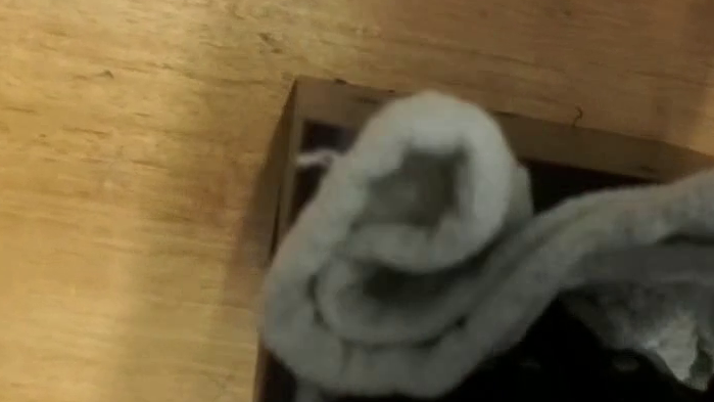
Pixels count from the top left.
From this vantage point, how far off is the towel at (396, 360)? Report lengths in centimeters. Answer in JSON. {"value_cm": 11.9}
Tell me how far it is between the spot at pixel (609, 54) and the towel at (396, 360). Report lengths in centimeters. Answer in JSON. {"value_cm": 17.8}
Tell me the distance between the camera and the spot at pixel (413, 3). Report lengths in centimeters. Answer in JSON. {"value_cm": 24.9}
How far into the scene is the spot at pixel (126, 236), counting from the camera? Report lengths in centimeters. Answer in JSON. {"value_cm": 25.8}
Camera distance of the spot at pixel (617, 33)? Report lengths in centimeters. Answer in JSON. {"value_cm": 25.6}
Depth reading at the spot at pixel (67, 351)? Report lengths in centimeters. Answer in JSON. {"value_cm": 26.5}
